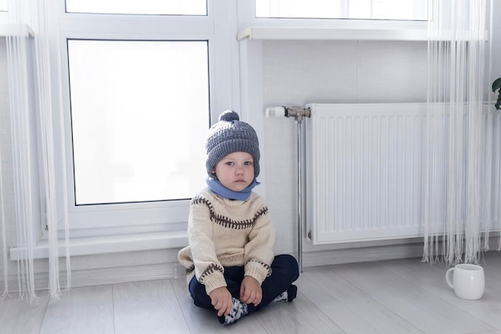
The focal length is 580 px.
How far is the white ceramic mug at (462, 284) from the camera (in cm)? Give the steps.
Endpoints: (445, 281), (484, 281)
Real size ≈ 12.2 cm
Apparent size = 484 - 445 = 39 px
Depth = focal length * real size / apparent size = 580 * 12.2 / 39 = 181.4 cm
